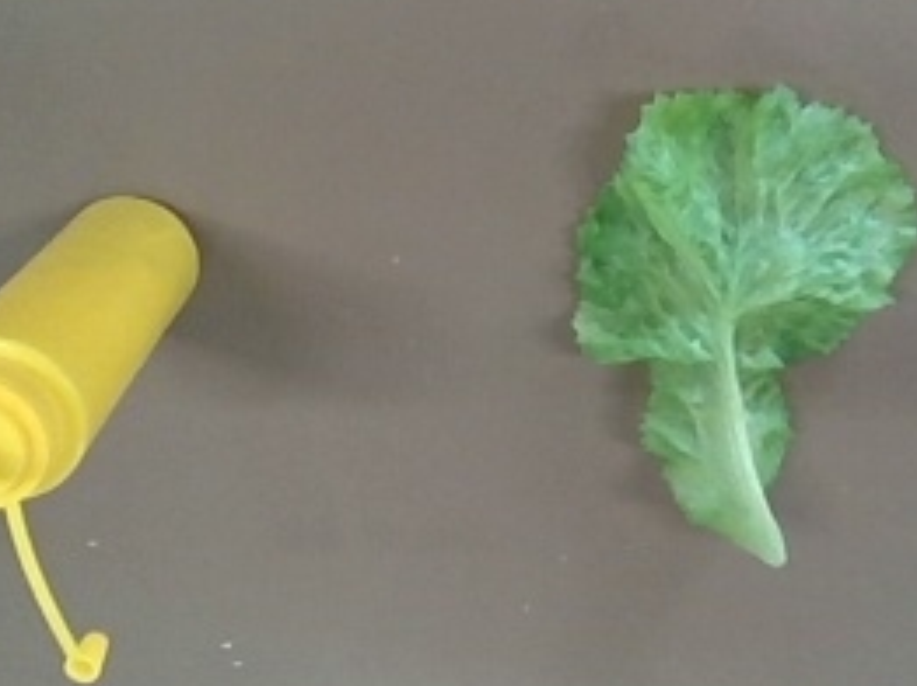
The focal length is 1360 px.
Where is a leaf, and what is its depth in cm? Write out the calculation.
Location: (743, 267)
Edge pixels: (655, 460), (806, 98)
Apparent size = sqrt((806 - 655)^2 + (460 - 98)^2) = 392 px
True size ≈ 14.0 cm
Distance from the camera = focal length * true size / apparent size = 1360 * 14.0 / 392 = 48.6 cm
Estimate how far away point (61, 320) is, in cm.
36.5
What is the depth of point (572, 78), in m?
0.464
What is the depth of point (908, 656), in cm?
55.6
